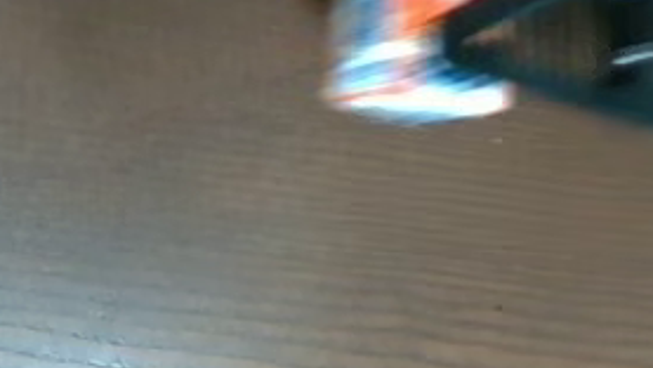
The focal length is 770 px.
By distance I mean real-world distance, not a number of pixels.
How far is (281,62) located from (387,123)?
0.05m

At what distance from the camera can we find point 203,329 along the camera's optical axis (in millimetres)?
308

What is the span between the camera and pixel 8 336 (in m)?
0.28

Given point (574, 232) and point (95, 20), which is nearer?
point (95, 20)

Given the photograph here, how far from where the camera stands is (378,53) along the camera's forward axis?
0.822ft

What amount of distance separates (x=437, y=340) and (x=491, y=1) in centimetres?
15.9

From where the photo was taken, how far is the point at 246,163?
0.31 meters

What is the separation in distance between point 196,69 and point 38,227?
0.09m

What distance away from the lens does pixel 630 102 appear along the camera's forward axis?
0.757 ft

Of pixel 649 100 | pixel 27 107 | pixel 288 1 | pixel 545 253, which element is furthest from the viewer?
pixel 545 253

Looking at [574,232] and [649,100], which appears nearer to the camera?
[649,100]

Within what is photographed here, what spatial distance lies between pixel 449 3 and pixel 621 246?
179mm

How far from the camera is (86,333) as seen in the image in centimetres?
29.4

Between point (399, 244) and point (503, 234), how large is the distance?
0.164 ft

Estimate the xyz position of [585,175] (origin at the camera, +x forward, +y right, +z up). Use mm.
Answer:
(359, 118, 3)

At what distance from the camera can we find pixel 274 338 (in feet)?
1.04

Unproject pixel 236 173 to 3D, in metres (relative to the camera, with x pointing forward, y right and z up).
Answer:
(0.309, -0.037, 0.004)

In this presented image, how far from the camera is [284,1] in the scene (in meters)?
0.31

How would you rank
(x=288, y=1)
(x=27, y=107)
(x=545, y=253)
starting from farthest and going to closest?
(x=545, y=253), (x=288, y=1), (x=27, y=107)

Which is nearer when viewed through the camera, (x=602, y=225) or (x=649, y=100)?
(x=649, y=100)

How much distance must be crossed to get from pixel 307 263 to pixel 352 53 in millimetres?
99

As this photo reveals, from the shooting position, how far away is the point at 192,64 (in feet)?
0.99

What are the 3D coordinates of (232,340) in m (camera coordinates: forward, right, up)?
(0.312, -0.039, -0.065)
